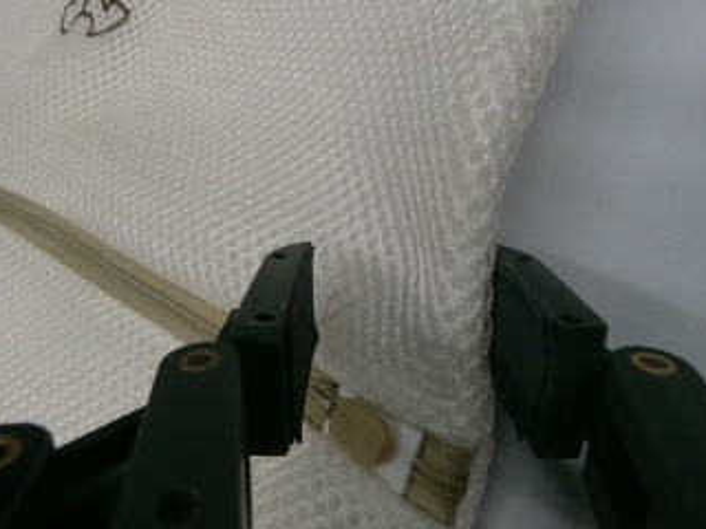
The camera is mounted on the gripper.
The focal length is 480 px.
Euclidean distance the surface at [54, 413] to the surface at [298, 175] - 4 inches
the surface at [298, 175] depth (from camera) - 6 inches
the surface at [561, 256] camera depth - 5 inches
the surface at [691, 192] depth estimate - 5 inches
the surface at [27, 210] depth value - 7 inches
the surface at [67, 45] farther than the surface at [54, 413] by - 2 inches
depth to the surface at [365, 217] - 5 inches
